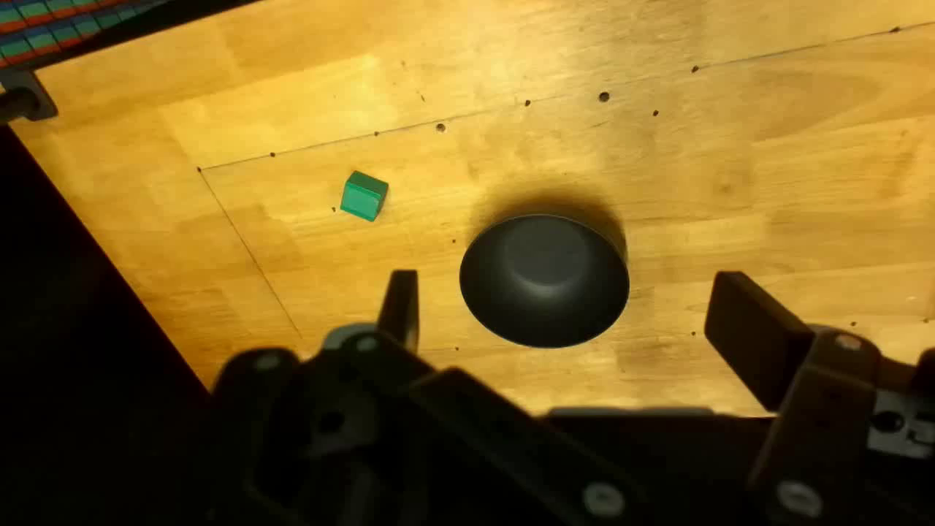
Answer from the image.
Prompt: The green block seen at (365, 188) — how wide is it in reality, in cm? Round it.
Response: about 4 cm

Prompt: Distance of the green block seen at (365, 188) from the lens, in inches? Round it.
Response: about 23 in

